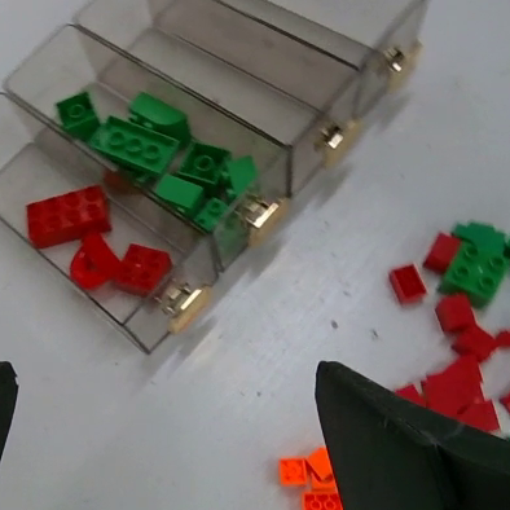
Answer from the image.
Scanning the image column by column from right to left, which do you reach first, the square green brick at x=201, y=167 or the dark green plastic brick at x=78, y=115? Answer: The square green brick.
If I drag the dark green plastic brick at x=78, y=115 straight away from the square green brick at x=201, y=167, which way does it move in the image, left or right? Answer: Left.
